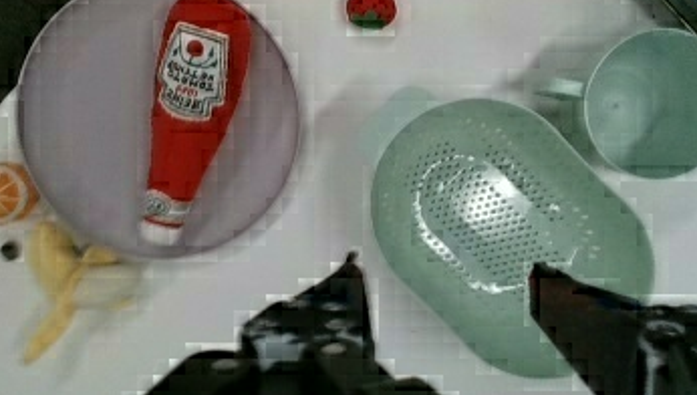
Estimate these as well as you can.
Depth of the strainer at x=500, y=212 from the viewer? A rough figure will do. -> 54 cm
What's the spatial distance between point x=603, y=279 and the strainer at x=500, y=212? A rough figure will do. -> 10 cm
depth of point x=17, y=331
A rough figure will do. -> 57 cm
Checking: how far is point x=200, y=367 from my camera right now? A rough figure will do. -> 10 cm
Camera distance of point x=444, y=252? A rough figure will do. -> 54 cm
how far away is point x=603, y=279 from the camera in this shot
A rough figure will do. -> 53 cm
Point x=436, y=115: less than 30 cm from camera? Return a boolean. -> false
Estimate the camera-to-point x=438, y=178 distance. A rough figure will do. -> 54 cm
